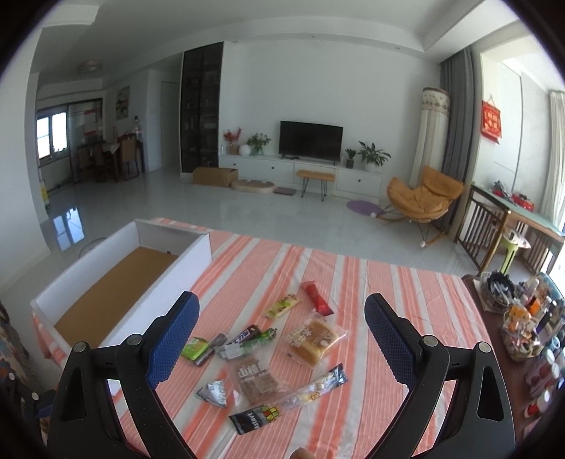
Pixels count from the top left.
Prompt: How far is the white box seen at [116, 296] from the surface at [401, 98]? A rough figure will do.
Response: Around 3.2 meters.

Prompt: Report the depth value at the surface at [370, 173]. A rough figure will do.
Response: Around 2.5 meters.

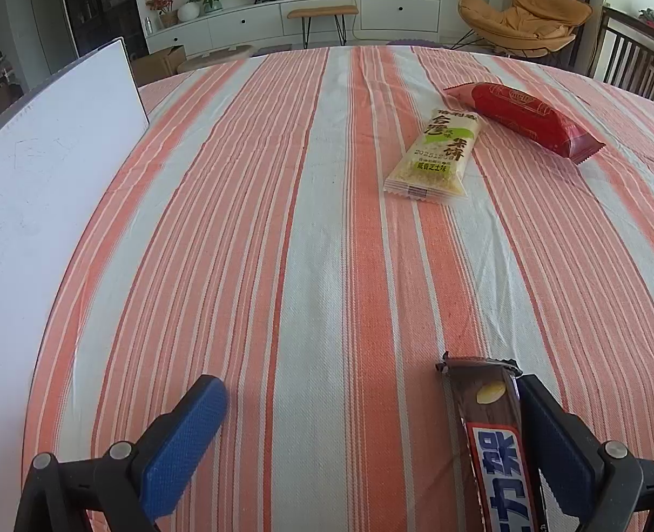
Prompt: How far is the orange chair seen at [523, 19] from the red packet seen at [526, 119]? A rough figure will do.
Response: Around 2.0 meters.

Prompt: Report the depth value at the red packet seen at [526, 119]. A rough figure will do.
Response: Around 0.2 meters.

